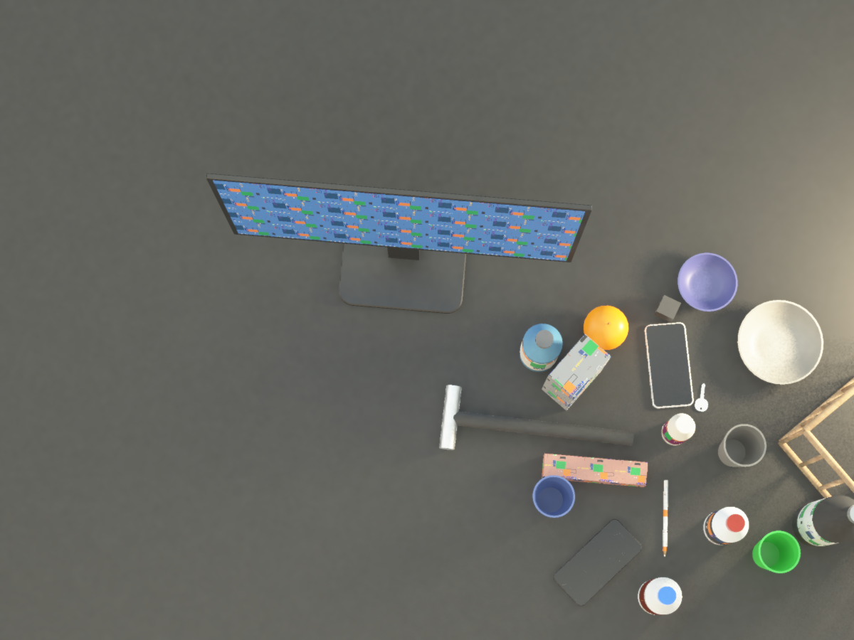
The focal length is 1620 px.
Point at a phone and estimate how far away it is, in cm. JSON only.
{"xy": [668, 365], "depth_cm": 284.9}
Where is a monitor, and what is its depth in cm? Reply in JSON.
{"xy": [401, 232], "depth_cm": 264.7}
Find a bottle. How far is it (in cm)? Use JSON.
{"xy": [678, 429], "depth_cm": 271.6}
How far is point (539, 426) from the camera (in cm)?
281.2
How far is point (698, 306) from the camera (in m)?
2.857
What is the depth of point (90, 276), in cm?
288.8
